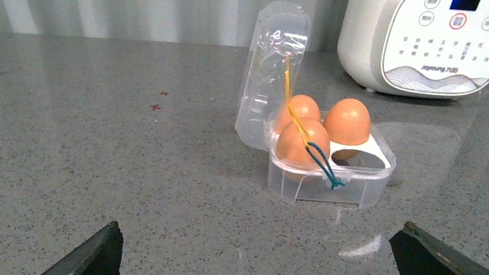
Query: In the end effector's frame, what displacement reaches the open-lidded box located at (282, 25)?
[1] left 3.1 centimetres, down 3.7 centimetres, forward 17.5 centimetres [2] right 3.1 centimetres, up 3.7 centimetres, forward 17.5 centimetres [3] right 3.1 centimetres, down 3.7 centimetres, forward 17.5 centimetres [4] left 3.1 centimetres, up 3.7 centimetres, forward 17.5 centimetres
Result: [2] right 3.1 centimetres, up 3.7 centimetres, forward 17.5 centimetres
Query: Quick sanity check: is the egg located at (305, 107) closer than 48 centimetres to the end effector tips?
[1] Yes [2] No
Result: [1] Yes
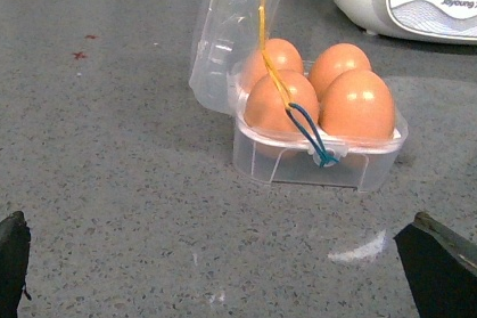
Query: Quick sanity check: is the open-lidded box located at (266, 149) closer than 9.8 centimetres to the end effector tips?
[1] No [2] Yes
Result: [1] No
